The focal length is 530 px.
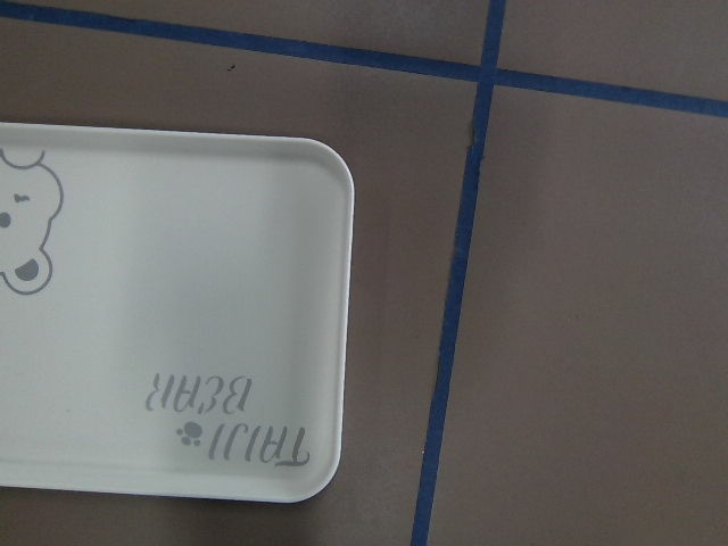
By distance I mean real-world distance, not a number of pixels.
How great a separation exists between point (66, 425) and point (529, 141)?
345 mm

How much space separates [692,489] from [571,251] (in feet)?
0.569

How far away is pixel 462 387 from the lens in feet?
1.102

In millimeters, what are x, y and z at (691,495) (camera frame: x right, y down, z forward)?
(211, 145, 339)

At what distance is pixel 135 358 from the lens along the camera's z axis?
333 mm

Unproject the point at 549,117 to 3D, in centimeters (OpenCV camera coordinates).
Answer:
(11.7, -9.7, 33.3)

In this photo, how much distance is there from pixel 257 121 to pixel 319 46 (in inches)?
2.40

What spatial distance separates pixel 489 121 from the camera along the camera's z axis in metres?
0.332

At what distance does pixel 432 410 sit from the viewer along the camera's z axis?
336 millimetres

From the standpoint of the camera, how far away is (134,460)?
334mm

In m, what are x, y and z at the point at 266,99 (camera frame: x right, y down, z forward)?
(-0.062, -0.108, 0.331)

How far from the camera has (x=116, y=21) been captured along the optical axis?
1.083 feet

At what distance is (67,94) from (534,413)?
358 millimetres

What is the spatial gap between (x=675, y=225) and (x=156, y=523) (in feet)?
1.255

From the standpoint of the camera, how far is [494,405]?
33.7 cm

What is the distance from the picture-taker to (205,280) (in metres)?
0.333

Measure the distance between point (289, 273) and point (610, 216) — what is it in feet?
0.678

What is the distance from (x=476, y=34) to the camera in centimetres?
33.1
